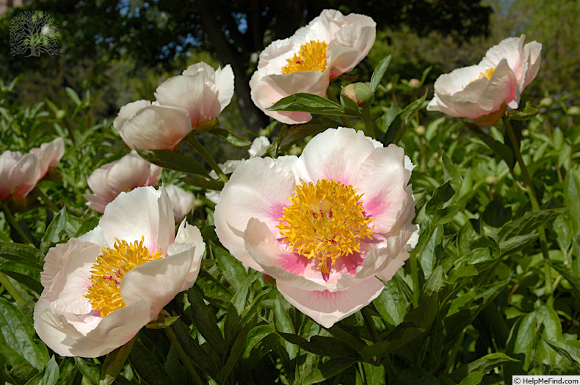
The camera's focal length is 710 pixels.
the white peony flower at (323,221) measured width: 12 centimetres
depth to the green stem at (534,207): 58 centimetres
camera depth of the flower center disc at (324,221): 42 centimetres
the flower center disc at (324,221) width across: 5 centimetres
